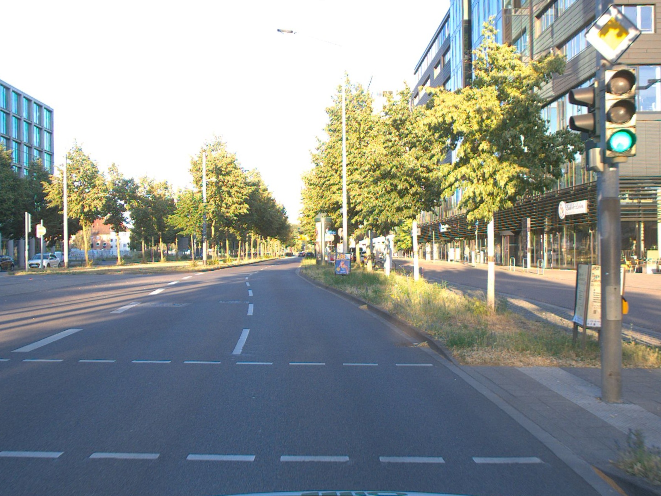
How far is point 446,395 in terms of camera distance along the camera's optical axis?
7011mm

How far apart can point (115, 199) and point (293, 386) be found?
64.7 m

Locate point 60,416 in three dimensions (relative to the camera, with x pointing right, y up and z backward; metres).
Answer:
(-2.45, -1.45, -6.03)

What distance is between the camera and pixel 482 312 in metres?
12.9

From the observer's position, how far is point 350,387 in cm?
736

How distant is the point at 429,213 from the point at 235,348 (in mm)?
12719

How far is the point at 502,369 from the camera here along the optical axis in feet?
27.9

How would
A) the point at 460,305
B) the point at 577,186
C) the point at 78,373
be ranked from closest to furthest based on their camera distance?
1. the point at 78,373
2. the point at 460,305
3. the point at 577,186

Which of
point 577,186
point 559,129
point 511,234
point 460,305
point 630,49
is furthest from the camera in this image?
point 511,234

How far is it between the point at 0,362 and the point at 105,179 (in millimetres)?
51753

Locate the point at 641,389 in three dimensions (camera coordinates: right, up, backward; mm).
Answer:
(3413, -1480, -7381)

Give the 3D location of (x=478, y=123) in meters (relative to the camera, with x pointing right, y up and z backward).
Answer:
(2.57, 2.06, -11.62)

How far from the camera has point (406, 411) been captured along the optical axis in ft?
20.7

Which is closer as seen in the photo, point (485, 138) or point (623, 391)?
point (623, 391)

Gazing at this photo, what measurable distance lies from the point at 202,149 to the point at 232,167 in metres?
3.31

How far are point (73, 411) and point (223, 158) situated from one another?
53.5 m

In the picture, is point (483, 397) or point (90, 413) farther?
point (483, 397)

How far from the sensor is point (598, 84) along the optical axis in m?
9.88

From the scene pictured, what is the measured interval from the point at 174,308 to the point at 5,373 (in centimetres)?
896

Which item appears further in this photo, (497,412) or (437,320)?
(437,320)

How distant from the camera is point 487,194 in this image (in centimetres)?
1140

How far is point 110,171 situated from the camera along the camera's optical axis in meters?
68.7

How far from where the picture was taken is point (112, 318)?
47.4 feet
